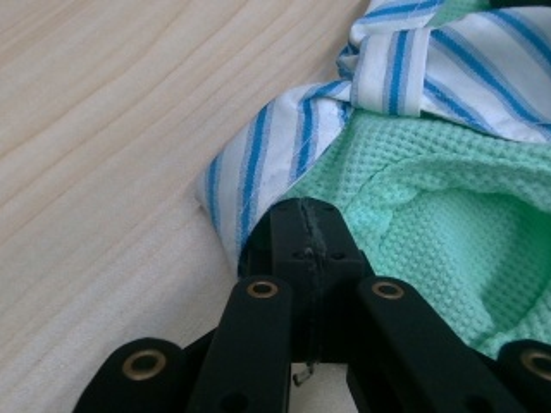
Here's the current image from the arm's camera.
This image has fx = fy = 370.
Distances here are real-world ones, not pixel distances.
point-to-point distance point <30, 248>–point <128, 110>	0.055 meters
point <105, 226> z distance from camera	0.114 meters
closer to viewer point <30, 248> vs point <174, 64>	point <30, 248>
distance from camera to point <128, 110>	0.129 meters
